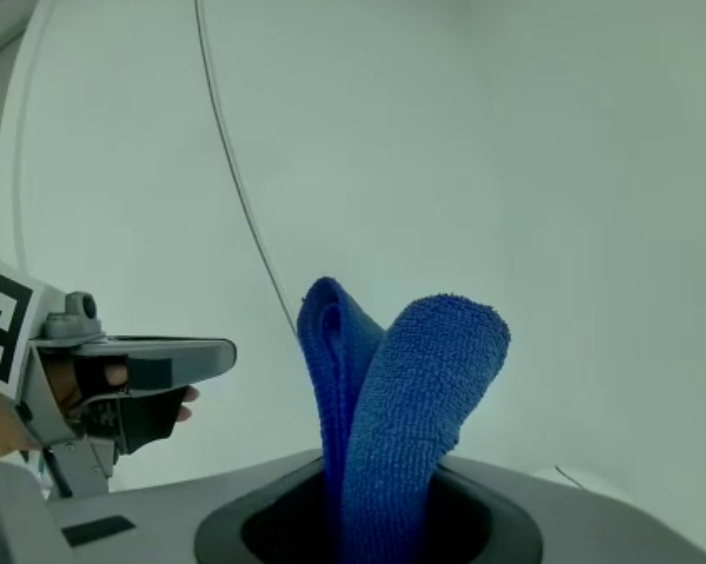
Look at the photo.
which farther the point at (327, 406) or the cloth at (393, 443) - the point at (327, 406)
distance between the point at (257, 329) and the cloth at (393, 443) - 619 millimetres
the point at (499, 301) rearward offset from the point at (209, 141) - 267 millimetres
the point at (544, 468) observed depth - 611 millimetres
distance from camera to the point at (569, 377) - 566 millimetres
